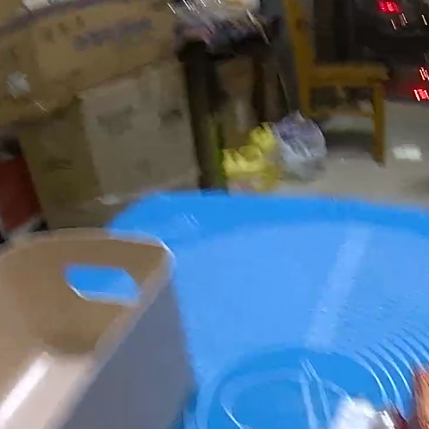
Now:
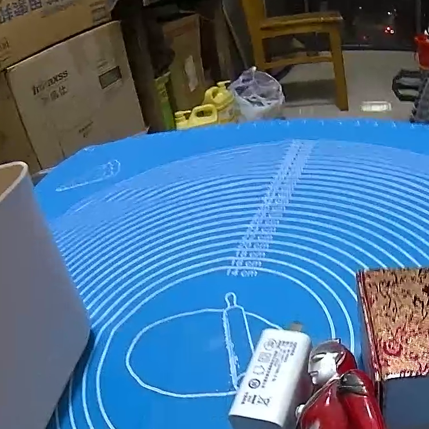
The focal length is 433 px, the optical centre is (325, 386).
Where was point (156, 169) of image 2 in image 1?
[231, 233]
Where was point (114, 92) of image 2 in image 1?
[173, 132]
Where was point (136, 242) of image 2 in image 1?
[222, 305]
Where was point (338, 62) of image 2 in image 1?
[379, 119]
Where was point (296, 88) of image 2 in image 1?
[335, 134]
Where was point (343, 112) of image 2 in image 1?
[381, 171]
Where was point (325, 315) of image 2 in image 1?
[379, 387]
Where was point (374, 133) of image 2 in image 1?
[420, 225]
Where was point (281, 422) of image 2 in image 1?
out of view
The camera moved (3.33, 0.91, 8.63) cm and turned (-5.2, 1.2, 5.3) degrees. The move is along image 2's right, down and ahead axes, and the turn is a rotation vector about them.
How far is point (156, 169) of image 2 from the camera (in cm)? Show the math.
Same point in image 1: (231, 233)
Lens distortion: too large to triangulate
Depth ≈ 38.1 cm
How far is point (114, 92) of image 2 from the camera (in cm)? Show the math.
Same point in image 1: (173, 132)
Lens distortion: too large to triangulate
Depth ≈ 77.3 cm
